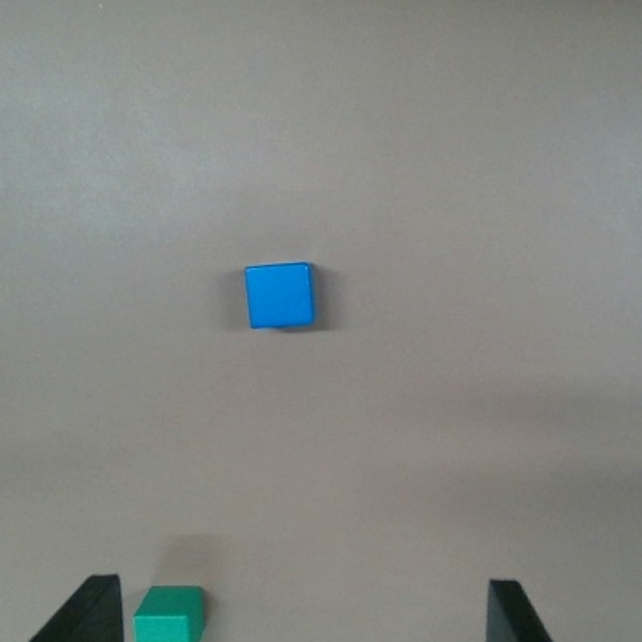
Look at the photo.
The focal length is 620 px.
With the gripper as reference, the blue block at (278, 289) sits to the left.
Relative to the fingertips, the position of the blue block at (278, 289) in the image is higher.
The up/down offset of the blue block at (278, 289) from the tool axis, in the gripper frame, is 8 centimetres up.
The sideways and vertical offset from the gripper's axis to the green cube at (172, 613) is 15 centimetres to the left and 20 centimetres down.
